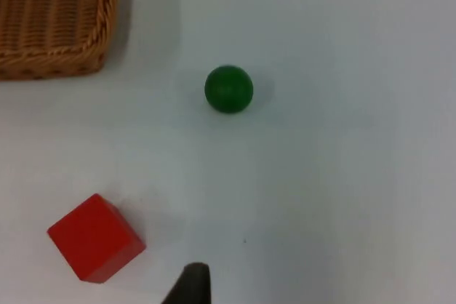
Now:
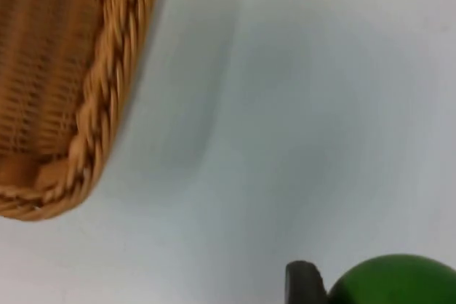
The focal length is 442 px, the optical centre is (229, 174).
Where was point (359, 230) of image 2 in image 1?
[298, 58]
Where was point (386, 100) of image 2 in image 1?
out of view
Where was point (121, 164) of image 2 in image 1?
[129, 60]
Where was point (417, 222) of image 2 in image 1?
[336, 42]
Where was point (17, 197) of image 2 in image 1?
[68, 50]
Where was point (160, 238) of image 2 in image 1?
[166, 96]
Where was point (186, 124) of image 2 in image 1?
[164, 26]
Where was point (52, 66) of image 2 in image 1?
[74, 8]
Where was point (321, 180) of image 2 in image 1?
[261, 35]
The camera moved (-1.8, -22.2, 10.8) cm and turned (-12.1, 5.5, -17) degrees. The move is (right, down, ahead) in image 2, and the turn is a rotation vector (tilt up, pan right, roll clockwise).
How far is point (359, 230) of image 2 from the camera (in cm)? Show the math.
Same point in image 1: (298, 58)
Lens distortion: small
With the camera's turn undone = (298, 58) rotated by (12.1, -5.5, 17) degrees = (306, -24)
Parallax in y = -24 - 230 = -254 px
Pixels from centre = -24 - 174 = -198 px
Depth = (focal length * move down - pixels from centre * move ahead) / parallax = (442 * (-22.2) - (-198) * 10.8) / (-254) = (-9812.4 - (-2138.4)) / (-254) = -7674 / (-254) = 30.2 cm
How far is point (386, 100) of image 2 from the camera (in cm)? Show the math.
Same point in image 1: out of view, so can't triangulate
Estimated depth ~ 30.7 cm
